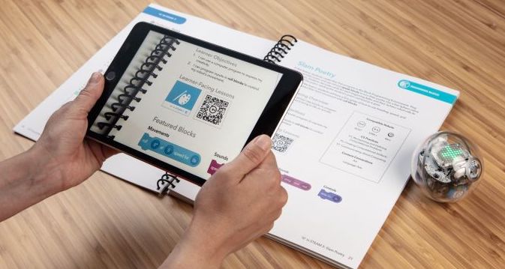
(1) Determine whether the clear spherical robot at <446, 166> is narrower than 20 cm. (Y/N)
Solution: Y
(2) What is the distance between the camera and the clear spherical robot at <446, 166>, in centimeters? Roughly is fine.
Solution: The clear spherical robot at <446, 166> sits about 80 cm away.
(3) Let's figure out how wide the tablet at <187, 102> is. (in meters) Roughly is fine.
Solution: Roughly 0.15 m.
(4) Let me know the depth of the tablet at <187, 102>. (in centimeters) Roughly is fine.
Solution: Its depth is about 80 cm.
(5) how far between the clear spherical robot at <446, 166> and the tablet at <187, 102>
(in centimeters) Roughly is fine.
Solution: 28 cm or so.
